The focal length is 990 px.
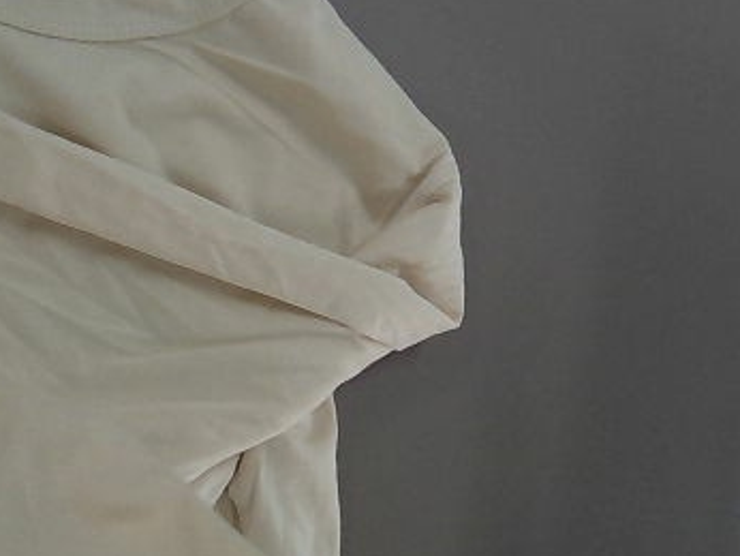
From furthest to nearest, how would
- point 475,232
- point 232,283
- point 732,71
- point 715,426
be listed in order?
point 732,71 → point 715,426 → point 475,232 → point 232,283

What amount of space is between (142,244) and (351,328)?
8.1cm

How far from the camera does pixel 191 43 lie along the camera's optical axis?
0.371 metres

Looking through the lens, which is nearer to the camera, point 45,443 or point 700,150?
point 45,443

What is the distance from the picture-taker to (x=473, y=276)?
1.415 ft

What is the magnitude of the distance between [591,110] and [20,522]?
34.2 cm

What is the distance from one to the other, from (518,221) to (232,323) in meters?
0.156

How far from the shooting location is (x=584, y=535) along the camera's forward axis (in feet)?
1.462

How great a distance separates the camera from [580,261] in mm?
465

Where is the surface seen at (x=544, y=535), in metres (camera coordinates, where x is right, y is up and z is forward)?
(0.077, -0.114, 0.434)

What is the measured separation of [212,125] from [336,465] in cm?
13.8

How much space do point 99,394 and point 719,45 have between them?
0.378 m

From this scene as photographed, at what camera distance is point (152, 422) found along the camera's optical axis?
333 millimetres

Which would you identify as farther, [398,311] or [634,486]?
[634,486]

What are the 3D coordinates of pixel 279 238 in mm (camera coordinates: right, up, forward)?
(-33, 14, 357)

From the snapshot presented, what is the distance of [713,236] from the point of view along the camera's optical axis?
20.24 inches

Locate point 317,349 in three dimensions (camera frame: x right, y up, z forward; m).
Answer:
(-0.019, -0.026, 0.360)

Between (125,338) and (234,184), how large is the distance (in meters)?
0.073

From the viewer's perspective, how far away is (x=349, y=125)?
15.43 inches

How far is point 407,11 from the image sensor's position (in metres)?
0.431

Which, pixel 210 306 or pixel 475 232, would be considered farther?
pixel 475 232

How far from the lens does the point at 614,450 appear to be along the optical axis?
1.515ft

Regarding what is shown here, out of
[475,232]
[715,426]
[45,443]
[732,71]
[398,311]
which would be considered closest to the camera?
[45,443]
